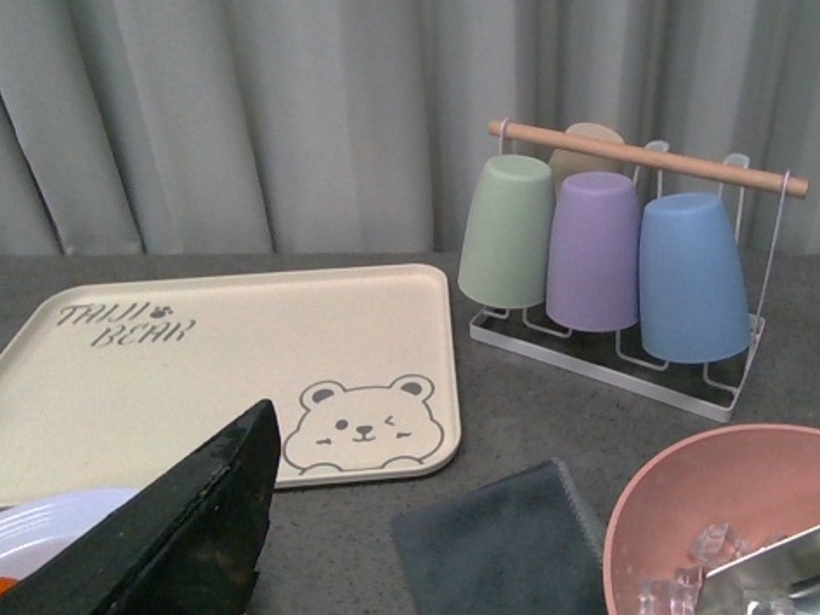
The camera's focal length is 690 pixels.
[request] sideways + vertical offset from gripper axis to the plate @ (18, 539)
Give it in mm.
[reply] Shift 292mm left and 276mm down.
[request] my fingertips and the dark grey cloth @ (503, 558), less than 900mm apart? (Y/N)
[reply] Y
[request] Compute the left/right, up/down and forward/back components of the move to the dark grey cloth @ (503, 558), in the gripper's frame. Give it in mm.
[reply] You'd move 4mm left, 291mm down and 193mm forward.
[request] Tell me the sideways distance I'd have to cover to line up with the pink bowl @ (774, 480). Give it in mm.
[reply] I'd say 148mm right.
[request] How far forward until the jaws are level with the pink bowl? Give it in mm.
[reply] 199mm more.
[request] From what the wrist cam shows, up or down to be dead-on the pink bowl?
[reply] The answer is down.
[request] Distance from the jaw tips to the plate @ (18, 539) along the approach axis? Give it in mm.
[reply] Approx. 192mm.
